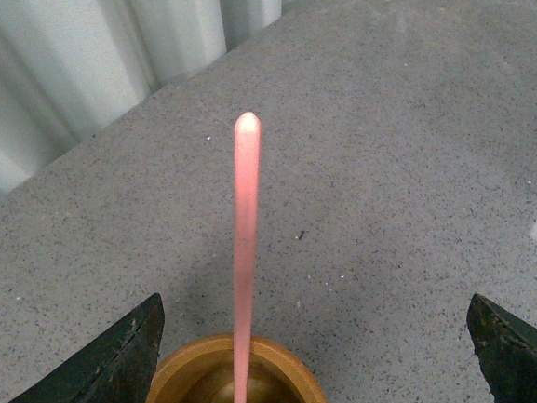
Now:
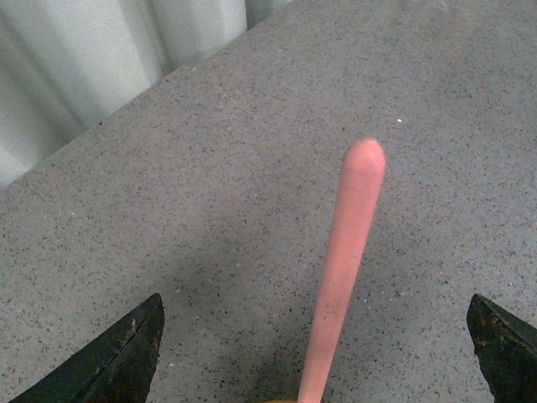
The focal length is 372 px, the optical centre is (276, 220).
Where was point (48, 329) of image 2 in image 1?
[45, 314]
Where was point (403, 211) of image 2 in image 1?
[362, 206]
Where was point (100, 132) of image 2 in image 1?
[93, 143]
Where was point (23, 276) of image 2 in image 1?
[23, 269]
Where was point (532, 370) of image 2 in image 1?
on the gripper
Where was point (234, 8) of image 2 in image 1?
[213, 34]
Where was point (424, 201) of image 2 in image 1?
[381, 197]
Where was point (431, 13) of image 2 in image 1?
[391, 34]
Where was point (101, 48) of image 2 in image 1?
[94, 70]
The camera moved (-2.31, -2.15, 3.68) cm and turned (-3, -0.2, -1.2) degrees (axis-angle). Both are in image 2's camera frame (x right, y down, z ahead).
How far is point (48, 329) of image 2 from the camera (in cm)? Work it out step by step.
Same point in image 1: (45, 314)
Lens distortion: small
Corrected for the turn = (45, 314) rotated by (3, 0.2, 1.2) degrees = (48, 289)
Shift in y = 289 - 329 = -40 px
Pixels from centre = 289 - 220 = 69 px
Depth = (focal length × move down - pixels from centre × move ahead) / shift = (372 × (-2.15) - 69 × 3.68) / (-40) = (-799.8 - 253.92) / (-40) = -1053.72 / (-40) = 26.3 cm
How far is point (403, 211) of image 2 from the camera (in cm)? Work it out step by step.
Same point in image 1: (362, 206)
Lens distortion: small
Corrected for the turn = (362, 206) rotated by (3, 0.2, 1.2) degrees = (364, 188)
Shift in x = 364 - 403 = -39 px
Pixels from centre = 364 - 276 = 88 px
Depth = (focal length × move right - pixels from centre × move ahead) / shift = (372 × (-2.31) - 88 × 3.68) / (-39) = (-859.32 - 323.84) / (-39) = -1183.16 / (-39) = 30.3 cm
